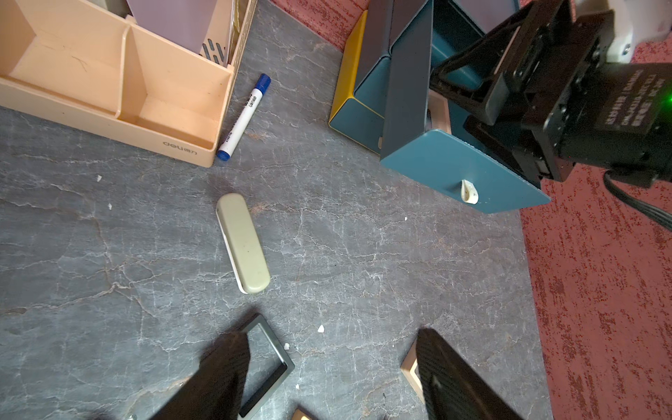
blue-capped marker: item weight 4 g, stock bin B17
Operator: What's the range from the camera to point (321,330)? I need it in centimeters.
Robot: around 30.9 cm
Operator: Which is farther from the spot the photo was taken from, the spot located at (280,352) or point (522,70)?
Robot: the spot located at (280,352)
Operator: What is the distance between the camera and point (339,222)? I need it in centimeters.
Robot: around 36.8 cm
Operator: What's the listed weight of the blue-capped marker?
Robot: 4 g
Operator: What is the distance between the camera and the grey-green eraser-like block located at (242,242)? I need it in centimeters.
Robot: around 25.1 cm
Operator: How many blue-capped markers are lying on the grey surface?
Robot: There is one blue-capped marker.
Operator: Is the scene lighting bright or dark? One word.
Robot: Bright
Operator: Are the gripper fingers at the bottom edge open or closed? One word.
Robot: Open
